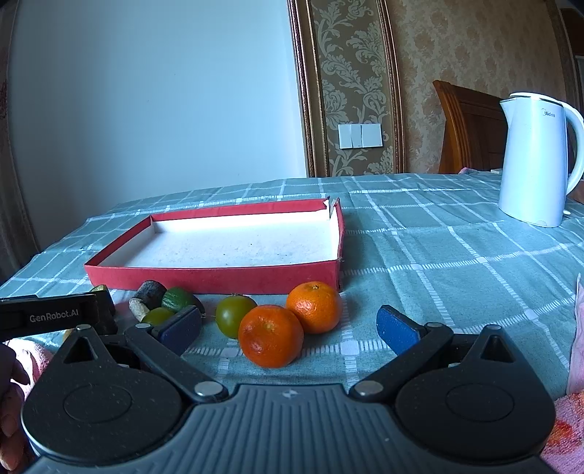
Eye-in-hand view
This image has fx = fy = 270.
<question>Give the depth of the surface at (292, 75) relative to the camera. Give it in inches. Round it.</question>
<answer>Its depth is about 33 inches.</answer>
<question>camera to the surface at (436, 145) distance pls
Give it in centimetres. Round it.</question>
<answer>Roughly 103 centimetres.</answer>
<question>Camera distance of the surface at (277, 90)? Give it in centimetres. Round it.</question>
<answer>That's 85 centimetres.</answer>
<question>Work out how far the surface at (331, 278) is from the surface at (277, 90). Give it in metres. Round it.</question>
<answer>The distance is about 0.84 metres.</answer>
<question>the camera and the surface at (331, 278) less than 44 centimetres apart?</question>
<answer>Yes</answer>
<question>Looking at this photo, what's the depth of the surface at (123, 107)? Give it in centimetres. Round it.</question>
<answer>Approximately 76 centimetres.</answer>
